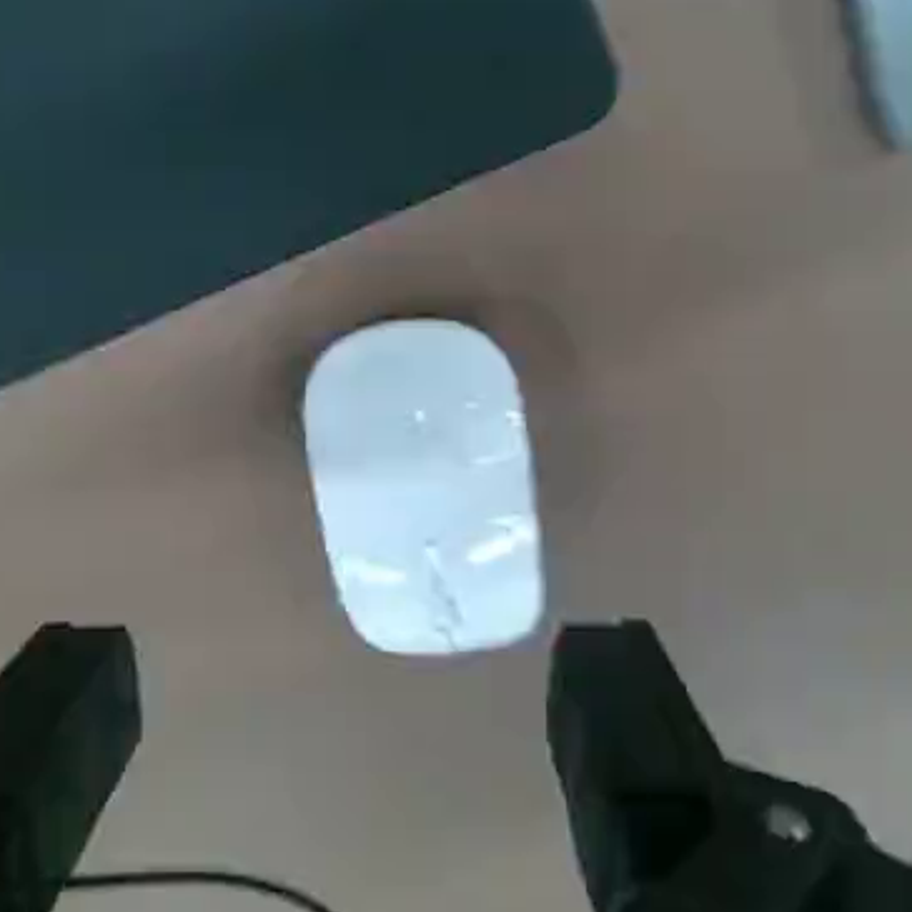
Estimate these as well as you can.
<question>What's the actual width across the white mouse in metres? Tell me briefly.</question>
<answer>roughly 0.058 metres</answer>
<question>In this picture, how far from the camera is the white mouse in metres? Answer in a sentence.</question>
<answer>I'd say 0.250 metres.</answer>
